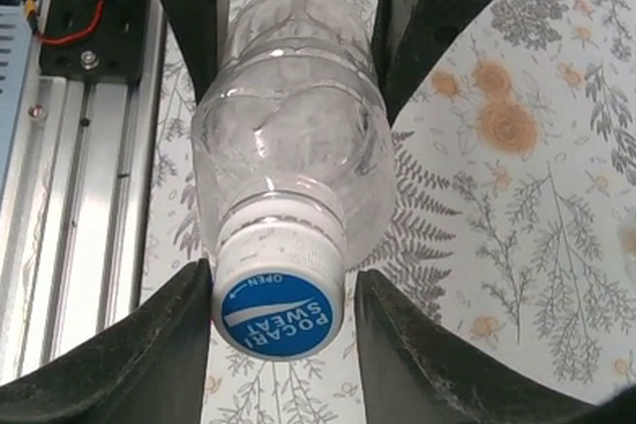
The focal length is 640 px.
Left/right direction to push the aluminium rail seen at x=68, y=216 to the white bottle cap seen at x=273, y=307: right.
the depth move for the white bottle cap seen at x=273, y=307 to reach the aluminium rail seen at x=68, y=216, relative to the camera, is farther
Vertical direction in the photo, the aluminium rail seen at x=68, y=216 to the white bottle cap seen at x=273, y=307: down.
